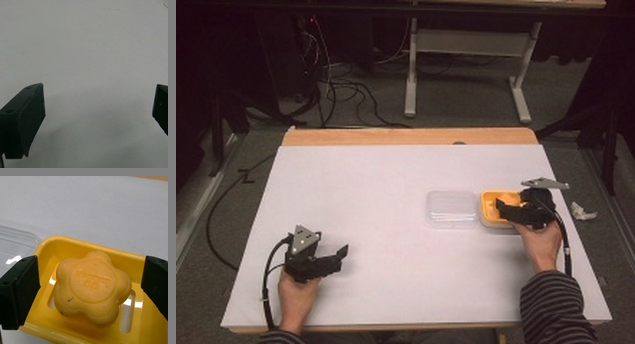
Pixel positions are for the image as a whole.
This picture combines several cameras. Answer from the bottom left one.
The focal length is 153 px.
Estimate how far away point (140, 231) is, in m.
0.207
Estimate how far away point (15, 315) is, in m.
0.066
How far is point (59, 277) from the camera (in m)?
0.124
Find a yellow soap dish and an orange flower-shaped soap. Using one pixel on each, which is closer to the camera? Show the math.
Yellow soap dish: pixel (73, 247), depth ≈ 15.5 cm
Orange flower-shaped soap: pixel (92, 287), depth ≈ 11.5 cm
Compare the depths: 11.5 < 15.5
Answer: orange flower-shaped soap
